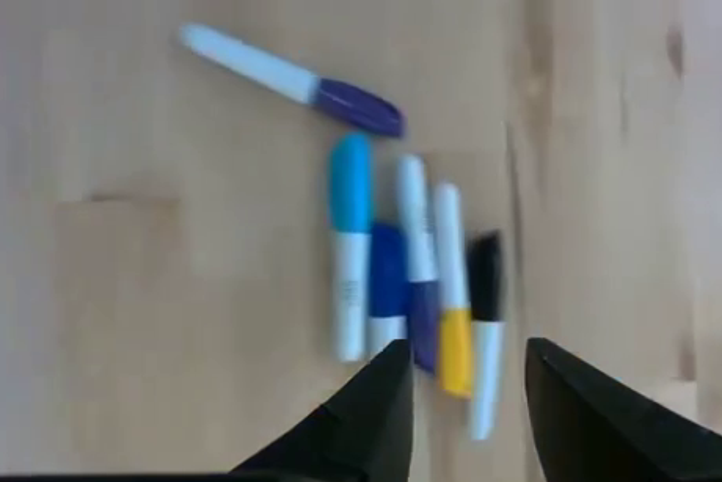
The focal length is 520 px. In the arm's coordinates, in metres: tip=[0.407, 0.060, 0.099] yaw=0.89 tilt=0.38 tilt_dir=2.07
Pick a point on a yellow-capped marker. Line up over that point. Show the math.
Yellow-capped marker: pixel (455, 366)
Where the gripper would land: (419, 327)
Error right in the image ≈ 0.015 m
Error up in the image ≈ -0.016 m
Image right, in the arm's axes = (cos(yaw), sin(yaw)) = (cos(0.89), sin(0.89)) = (0.629, 0.777)
Image up, in the arm's axes = (-sin(yaw), cos(yaw)) = (-0.777, 0.629)
Move = error right × image right + error up × image up = 0.015 × (0.629, 0.777) + (-0.016) × (-0.777, 0.629) = (0.022, 0.002) m
Target = tip + move = (0.407, 0.060) + (0.022, 0.002) = (0.429, 0.062) m
Length of the move = √(0.022² + 0.002²) = 0.022 m
Lined up before moving (within 0.02 m)? 0.022 ≥ 0.02, so no
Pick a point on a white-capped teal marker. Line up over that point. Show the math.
White-capped teal marker: pixel (350, 154)
Where the gripper would land: (419, 327)
Error right in the image ≈ -0.026 m
Error up in the image ≈ 0.066 m
Image right, in the arm's axes = (cos(yaw), sin(yaw)) = (cos(0.89), sin(0.89)) = (0.629, 0.777)
Image up, in the arm's axes = (-sin(yaw), cos(yaw)) = (-0.777, 0.629)
Move = error right × image right + error up × image up = -0.026 × (0.629, 0.777) + 0.066 × (-0.777, 0.629) = (-0.068, 0.021) m
Target = tip + move = (0.407, 0.060) + (-0.068, 0.021) = (0.339, 0.081) m
Length of the move = √((-0.068)² + 0.021²) = 0.071 m
Lined up before moving (within 0.02 m)? 0.071 ≥ 0.02, so no
